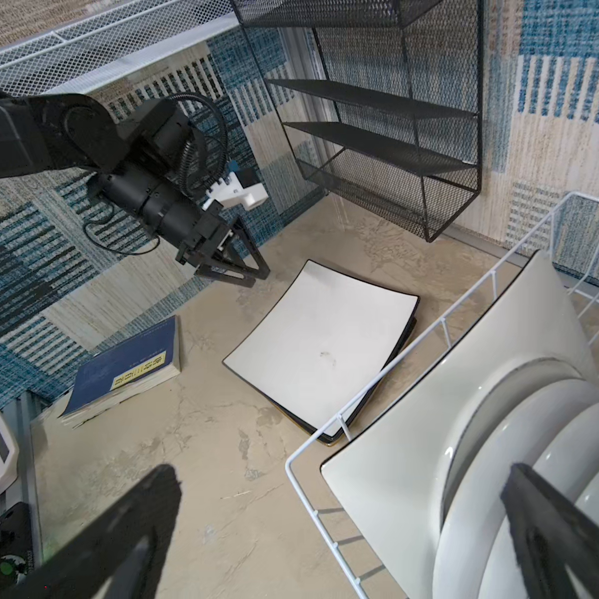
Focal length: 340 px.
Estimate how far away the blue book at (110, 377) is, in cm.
52.5
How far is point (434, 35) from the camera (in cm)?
45.5
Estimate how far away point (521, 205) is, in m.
0.504
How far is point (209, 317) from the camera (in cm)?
61.3
